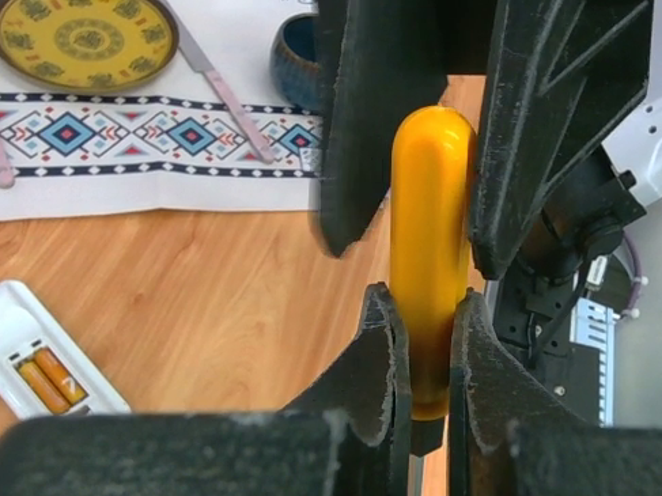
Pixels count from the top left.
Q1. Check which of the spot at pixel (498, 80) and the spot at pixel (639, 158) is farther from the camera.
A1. The spot at pixel (639, 158) lies farther out.

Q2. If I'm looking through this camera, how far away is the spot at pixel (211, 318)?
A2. 46.4 cm, roughly.

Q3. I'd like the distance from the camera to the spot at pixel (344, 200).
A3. It's about 12.0 cm away.

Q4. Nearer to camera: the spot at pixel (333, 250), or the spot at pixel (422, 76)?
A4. The spot at pixel (333, 250), it seems.

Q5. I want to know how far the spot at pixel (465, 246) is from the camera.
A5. Looks like 11.5 cm.

